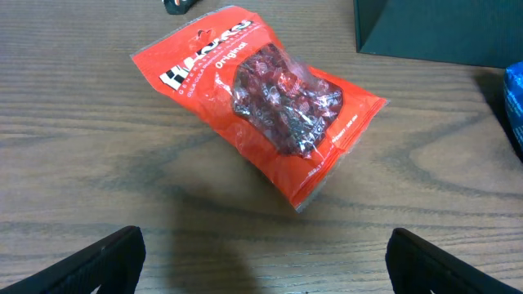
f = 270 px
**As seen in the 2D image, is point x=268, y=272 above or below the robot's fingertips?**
below

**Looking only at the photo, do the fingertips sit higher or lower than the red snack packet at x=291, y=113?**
lower

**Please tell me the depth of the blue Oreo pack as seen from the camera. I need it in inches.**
8.5

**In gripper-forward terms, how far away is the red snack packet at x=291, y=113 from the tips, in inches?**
3.9

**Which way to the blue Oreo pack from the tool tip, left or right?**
right

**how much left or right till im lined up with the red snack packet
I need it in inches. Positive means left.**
-0.8

